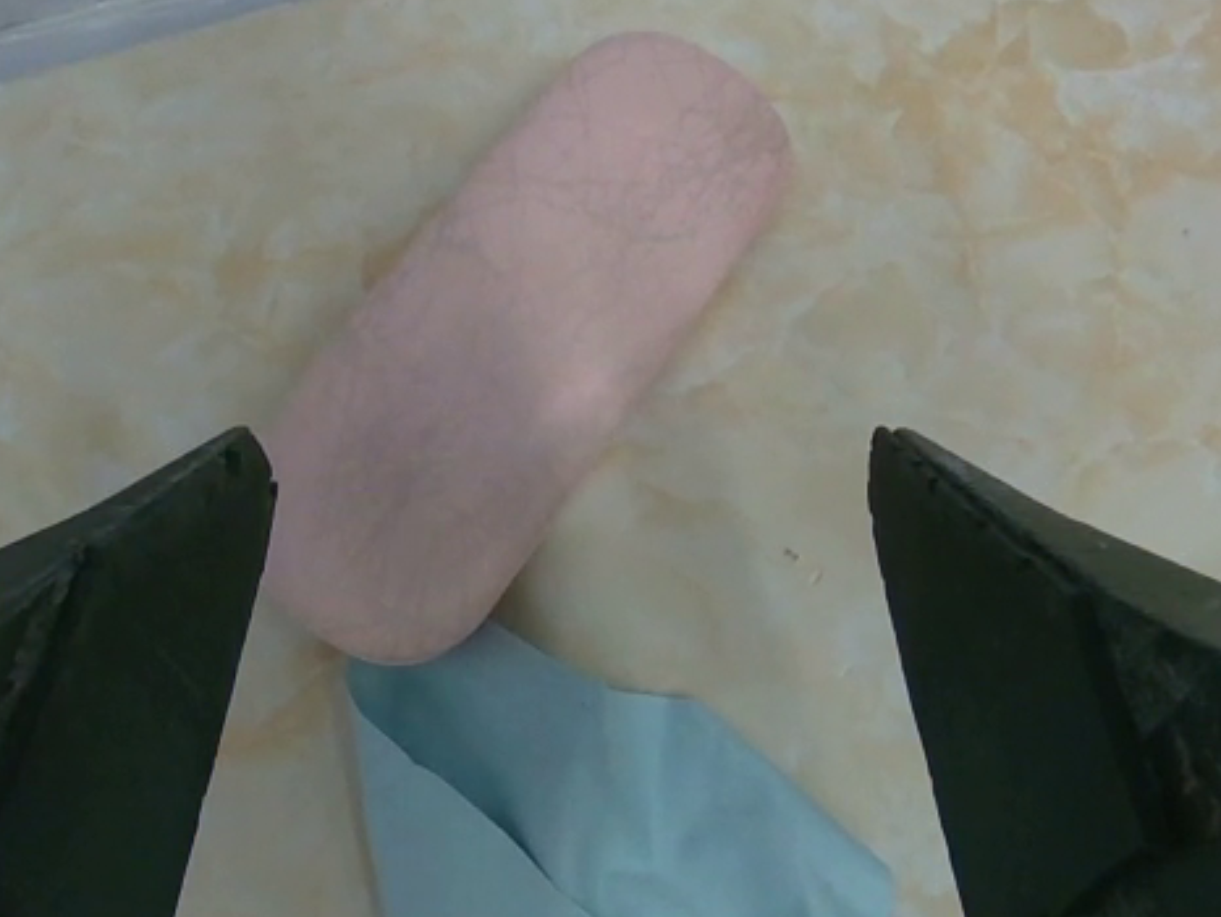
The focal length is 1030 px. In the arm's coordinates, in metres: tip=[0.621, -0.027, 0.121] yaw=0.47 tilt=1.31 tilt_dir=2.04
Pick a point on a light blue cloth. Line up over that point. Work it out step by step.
Light blue cloth: pixel (554, 810)
Where the gripper would land: (587, 579)
Offset right in the picture ≈ -0.006 m
Offset up in the picture ≈ -0.047 m
Picture right, in the arm's axes = (cos(yaw), sin(yaw)) = (cos(0.47), sin(0.47)) = (0.892, 0.453)
Picture up, in the arm's axes = (-sin(yaw), cos(yaw)) = (-0.453, 0.892)
Move = offset right · picture right + offset up · picture up = -0.006 · (0.892, 0.453) + (-0.047) · (-0.453, 0.892) = (0.016, -0.045) m
Target = tip + move = (0.621, -0.027) + (0.016, -0.045) = (0.637, -0.072) m
Distance to move = √(0.016² + (-0.045)²) = 0.048 m
Lined up to begin with (within 0.02 m)? 0.048 ≥ 0.02, so no
